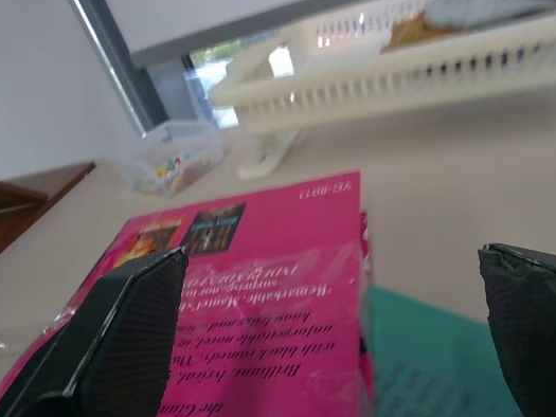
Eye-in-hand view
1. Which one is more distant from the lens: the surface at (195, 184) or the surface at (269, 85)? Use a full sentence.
Of the surface at (195, 184) and the surface at (269, 85), the one farther from the camera is the surface at (195, 184).
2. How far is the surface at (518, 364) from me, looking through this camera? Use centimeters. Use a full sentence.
The range from the camera to the surface at (518, 364) is 8.0 centimetres.
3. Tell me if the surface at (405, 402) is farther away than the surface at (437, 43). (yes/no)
no
